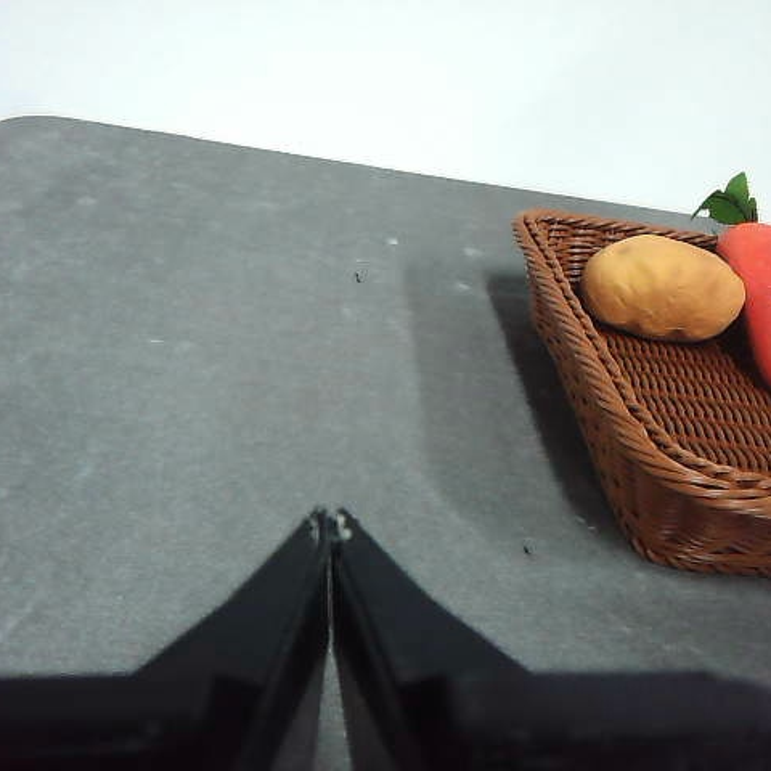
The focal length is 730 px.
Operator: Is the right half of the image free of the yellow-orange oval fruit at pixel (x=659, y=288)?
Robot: no
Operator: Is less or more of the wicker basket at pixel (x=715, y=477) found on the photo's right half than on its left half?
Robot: more
